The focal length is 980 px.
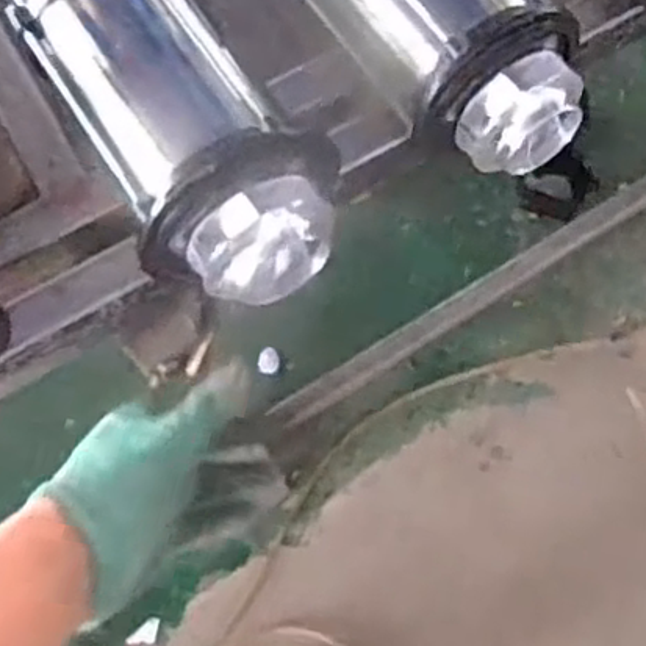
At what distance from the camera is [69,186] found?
76.3 centimetres

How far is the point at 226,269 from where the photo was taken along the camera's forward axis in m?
0.626

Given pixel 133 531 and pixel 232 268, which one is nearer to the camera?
pixel 133 531

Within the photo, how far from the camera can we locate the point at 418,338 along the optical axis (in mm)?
1377

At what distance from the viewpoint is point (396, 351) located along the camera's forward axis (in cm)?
136.4

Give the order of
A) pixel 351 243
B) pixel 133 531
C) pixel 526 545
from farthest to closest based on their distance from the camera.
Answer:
pixel 351 243, pixel 526 545, pixel 133 531

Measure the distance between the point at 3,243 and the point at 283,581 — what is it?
0.866m

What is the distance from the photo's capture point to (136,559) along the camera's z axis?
53.7 cm

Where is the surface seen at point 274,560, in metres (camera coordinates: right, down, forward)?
(-0.062, 0.334, 1.480)

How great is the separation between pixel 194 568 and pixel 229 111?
3.110ft

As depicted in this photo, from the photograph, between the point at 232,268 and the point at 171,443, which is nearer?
the point at 171,443

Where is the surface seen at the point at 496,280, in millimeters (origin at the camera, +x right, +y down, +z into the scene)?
(248, -60, 1385)

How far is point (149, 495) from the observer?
53.5 cm

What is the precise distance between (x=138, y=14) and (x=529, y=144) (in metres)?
0.288

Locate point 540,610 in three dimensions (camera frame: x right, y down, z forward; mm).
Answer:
(312, 406, 1419)

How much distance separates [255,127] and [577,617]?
102.5 cm

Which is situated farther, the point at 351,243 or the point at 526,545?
the point at 351,243

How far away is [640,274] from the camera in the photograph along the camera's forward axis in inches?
59.76

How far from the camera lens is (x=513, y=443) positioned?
148.5cm

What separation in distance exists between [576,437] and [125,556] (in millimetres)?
1043

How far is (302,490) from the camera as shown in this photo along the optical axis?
1.497m

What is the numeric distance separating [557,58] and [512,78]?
0.143 feet

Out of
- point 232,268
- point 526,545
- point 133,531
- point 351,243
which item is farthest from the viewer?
point 351,243
